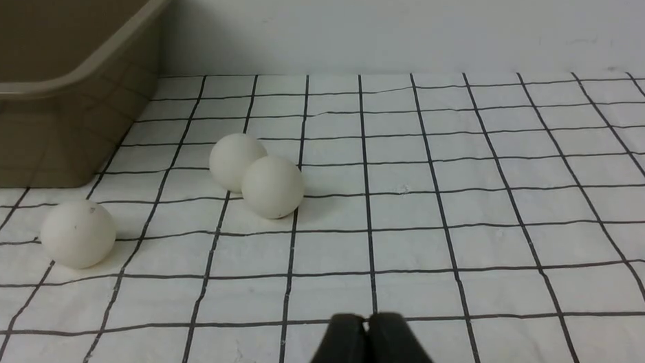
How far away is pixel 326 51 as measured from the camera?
590 millimetres

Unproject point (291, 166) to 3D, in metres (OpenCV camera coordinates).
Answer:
(-0.020, -0.010, 0.408)

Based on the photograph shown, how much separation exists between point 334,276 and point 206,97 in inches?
10.82

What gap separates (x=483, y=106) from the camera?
0.526 m

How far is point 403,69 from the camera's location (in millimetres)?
592

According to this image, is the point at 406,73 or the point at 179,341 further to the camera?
the point at 406,73

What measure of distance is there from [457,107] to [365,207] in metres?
0.164

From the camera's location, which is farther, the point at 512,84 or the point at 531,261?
the point at 512,84

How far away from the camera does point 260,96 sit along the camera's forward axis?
57.0 cm

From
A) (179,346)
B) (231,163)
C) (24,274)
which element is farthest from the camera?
(231,163)

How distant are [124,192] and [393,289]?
0.216 meters

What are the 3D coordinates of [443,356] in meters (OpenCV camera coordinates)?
(0.060, 0.087, 0.304)

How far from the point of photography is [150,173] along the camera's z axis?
0.470 meters

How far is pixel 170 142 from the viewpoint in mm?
507

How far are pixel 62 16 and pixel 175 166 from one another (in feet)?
0.676

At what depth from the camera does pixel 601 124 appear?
19.32 inches

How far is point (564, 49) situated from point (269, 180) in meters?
0.329

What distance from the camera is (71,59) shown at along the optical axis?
59.2cm

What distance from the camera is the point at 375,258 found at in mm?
371

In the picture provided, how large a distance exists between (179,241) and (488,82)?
32.2 centimetres

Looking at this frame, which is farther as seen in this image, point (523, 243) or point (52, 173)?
point (52, 173)

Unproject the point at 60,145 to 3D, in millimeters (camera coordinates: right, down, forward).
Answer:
(-175, -24, 428)

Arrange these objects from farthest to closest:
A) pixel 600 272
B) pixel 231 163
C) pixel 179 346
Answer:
pixel 231 163
pixel 600 272
pixel 179 346
